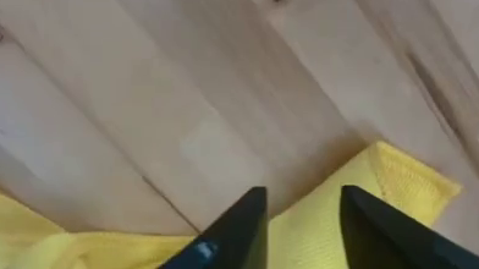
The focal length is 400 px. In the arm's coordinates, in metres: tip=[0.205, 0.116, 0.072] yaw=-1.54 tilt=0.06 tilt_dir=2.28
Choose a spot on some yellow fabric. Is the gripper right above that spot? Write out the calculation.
Yellow fabric: pixel (308, 264)
Where the gripper would land: (308, 110)
Error right in the picture ≈ 0.000 m
Error up in the picture ≈ -0.058 m
Picture right, in the arm's axes = (cos(yaw), sin(yaw)) = (cos(-1.54), sin(-1.54)) = (0.031, -1.000)
Picture up, in the arm's axes = (-sin(yaw), cos(yaw)) = (1.000, 0.031)
Move = error right × picture right + error up × picture up = 0.000 × (0.031, -1.000) + (-0.058) × (1.000, 0.031) = (-0.058, -0.002) m
New position = tip + move = (0.205, 0.116) + (-0.058, -0.002) = (0.147, 0.114) m
Length of the move = √((-0.058)² + (-0.002)²) = 0.058 m
Lined up (within 0.02 m)? 0.058 ≥ 0.02, so no
